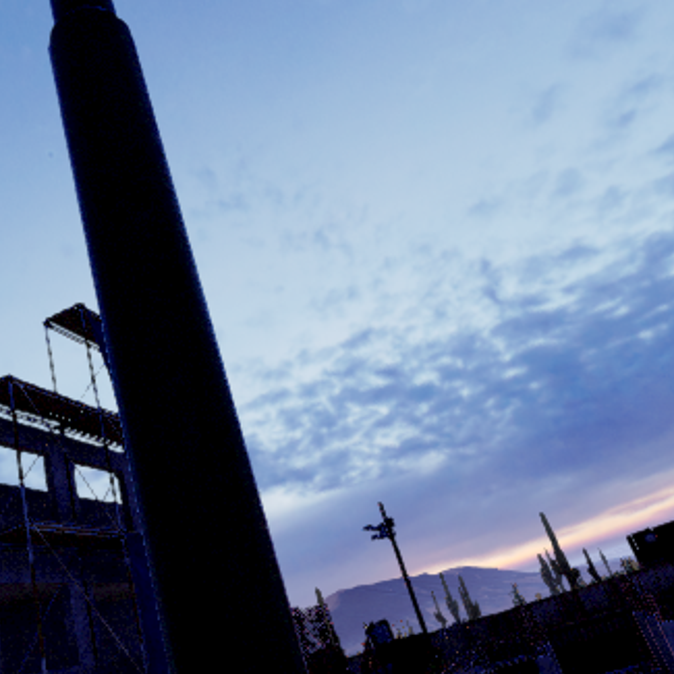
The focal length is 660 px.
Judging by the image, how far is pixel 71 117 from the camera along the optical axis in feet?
7.51

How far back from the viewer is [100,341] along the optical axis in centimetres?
2165

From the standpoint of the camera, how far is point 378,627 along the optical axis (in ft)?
174

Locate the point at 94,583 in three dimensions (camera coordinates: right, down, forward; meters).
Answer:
(-7.46, 7.50, 19.22)

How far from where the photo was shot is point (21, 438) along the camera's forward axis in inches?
736

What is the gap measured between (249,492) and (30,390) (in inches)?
717

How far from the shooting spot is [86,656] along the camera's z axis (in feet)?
57.6

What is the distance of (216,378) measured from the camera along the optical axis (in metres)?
1.91

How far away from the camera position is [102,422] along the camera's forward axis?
69.9 feet

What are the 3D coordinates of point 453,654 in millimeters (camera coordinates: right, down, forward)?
(7466, 21489, 45600)

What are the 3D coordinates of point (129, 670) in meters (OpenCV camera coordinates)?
(-6.32, 10.04, 19.09)

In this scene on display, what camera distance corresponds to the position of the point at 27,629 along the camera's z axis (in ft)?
69.1

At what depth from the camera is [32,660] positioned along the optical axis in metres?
20.7
